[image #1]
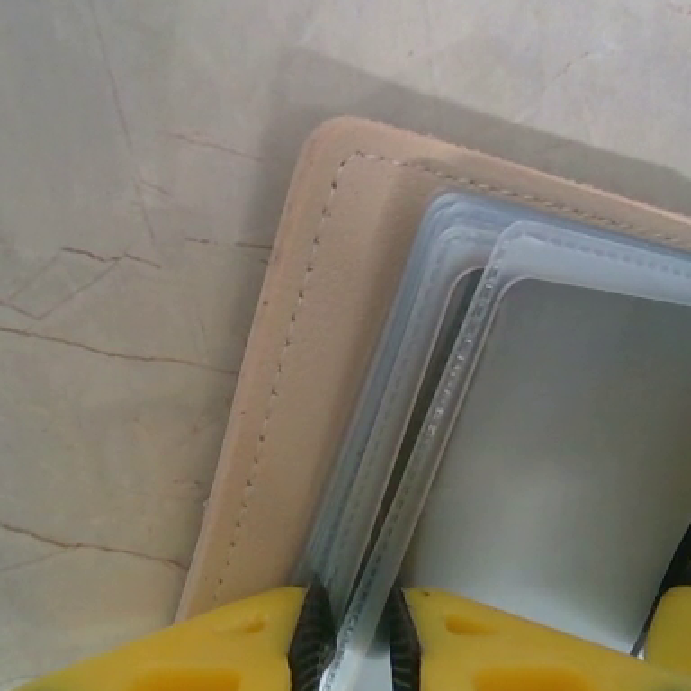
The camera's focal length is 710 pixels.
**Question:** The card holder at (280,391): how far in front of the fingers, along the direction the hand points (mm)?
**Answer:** ~6 mm.

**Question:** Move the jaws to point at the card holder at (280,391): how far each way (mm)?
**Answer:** 9 mm left and 32 mm up.

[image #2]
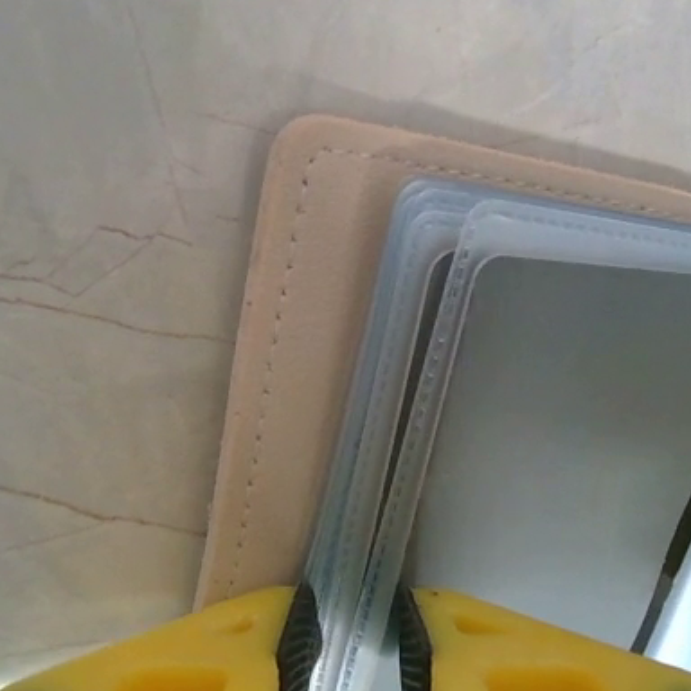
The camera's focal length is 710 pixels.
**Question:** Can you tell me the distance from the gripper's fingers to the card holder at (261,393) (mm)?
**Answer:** ~34 mm.

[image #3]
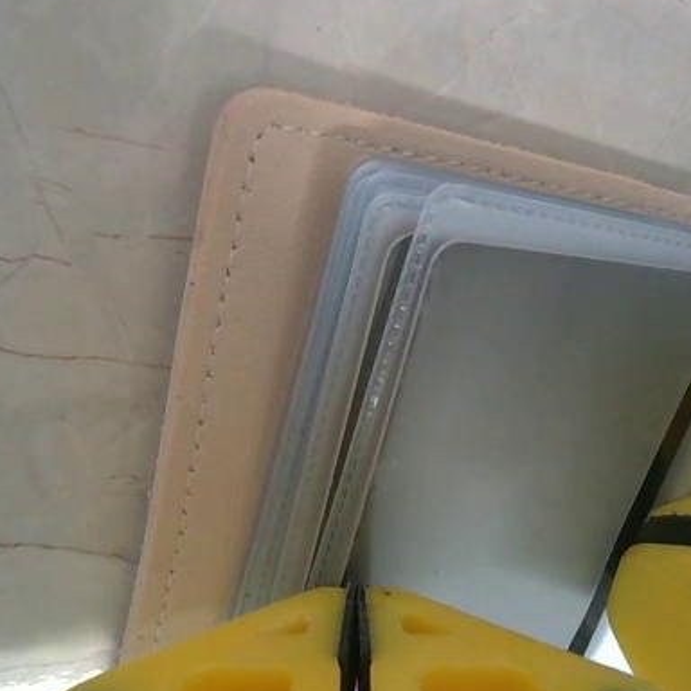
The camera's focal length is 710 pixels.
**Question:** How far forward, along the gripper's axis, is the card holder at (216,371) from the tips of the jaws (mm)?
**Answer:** ~6 mm.

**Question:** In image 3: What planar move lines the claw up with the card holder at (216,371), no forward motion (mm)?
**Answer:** 16 mm left and 34 mm up.

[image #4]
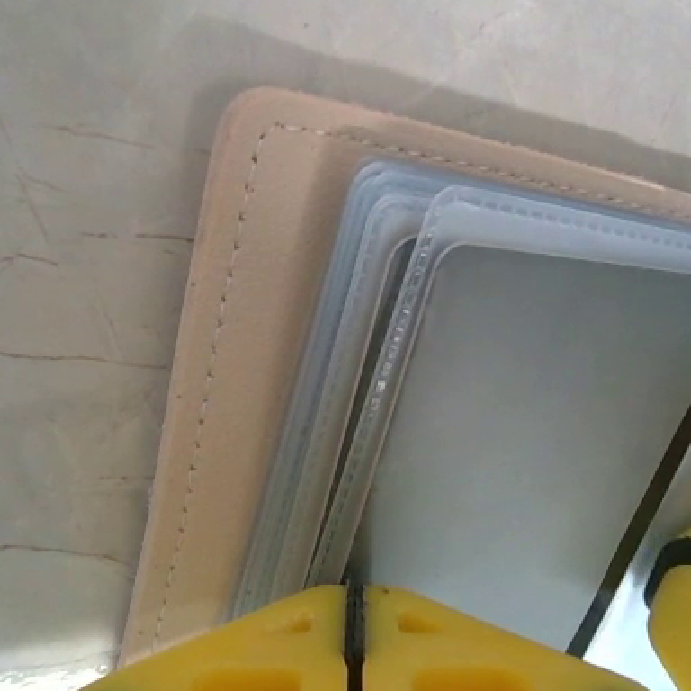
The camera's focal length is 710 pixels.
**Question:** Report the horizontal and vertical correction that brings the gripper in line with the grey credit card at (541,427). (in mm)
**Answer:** 28 mm right and 16 mm up.

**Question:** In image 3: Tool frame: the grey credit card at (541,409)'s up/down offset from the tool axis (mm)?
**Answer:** 21 mm up.

